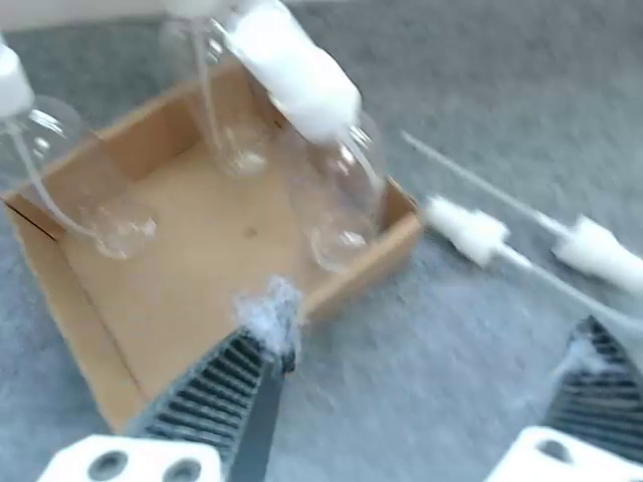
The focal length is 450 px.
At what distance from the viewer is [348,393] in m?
0.213

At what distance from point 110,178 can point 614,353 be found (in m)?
0.243

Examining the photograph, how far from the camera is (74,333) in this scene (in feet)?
0.684

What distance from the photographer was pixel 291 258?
9.69 inches

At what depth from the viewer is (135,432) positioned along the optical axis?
83 mm

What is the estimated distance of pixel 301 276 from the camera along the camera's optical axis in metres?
0.241

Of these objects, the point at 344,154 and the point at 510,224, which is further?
the point at 510,224

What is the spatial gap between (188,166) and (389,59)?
0.150 meters

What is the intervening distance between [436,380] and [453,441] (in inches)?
1.03

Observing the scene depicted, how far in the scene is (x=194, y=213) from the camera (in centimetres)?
26.8

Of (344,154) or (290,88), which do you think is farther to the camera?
(344,154)

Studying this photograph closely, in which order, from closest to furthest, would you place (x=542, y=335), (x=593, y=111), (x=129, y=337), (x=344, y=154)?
(x=344, y=154) < (x=542, y=335) < (x=129, y=337) < (x=593, y=111)

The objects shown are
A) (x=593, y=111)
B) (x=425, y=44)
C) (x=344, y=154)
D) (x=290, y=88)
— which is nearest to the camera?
(x=290, y=88)

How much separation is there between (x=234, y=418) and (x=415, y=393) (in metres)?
0.138

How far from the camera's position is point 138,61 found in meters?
0.340

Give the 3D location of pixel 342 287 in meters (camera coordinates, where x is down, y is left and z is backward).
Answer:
(0.021, -0.009, -0.197)

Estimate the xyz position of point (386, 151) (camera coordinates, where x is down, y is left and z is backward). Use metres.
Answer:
(-0.053, -0.039, -0.272)

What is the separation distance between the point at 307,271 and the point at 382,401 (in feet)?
0.245

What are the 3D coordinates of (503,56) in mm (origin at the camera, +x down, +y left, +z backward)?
(-118, -117, -293)

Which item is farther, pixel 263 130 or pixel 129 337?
pixel 263 130

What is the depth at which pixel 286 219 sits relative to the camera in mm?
258

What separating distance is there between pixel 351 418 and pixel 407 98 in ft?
0.634

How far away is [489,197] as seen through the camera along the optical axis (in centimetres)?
24.9
